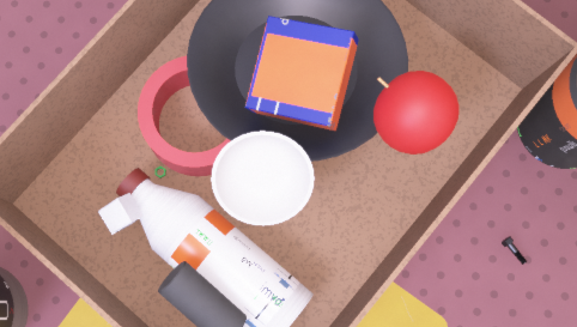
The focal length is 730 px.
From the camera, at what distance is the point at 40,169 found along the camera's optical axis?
66.4 cm

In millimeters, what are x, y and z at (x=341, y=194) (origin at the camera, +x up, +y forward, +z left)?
(-29, 681, -48)

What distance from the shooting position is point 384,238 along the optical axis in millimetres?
675

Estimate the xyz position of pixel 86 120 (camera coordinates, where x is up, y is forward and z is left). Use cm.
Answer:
(4.0, 67.8, 18.9)

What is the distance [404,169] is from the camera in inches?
27.09

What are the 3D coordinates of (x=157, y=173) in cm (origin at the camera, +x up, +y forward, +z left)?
(-0.9, 67.7, 12.2)

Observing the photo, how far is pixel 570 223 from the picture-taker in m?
0.690

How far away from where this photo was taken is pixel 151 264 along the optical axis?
0.661 metres

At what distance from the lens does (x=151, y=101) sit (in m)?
0.640

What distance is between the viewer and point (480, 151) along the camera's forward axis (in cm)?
63.0

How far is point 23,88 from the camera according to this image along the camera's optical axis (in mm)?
690

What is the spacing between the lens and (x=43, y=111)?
1.915 ft
